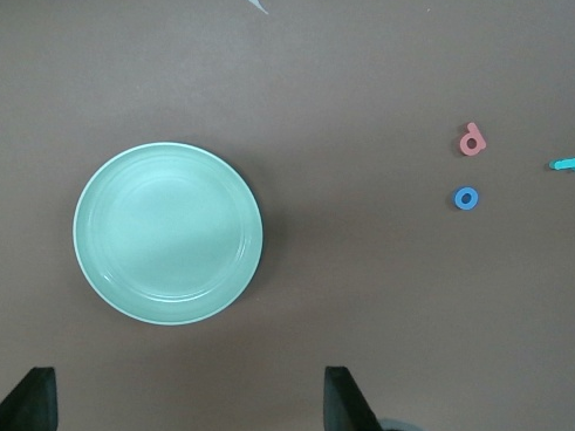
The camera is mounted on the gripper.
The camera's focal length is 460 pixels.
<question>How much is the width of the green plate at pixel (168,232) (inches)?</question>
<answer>7.8 in</answer>
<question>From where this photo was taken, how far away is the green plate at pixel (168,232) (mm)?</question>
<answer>495 mm</answer>
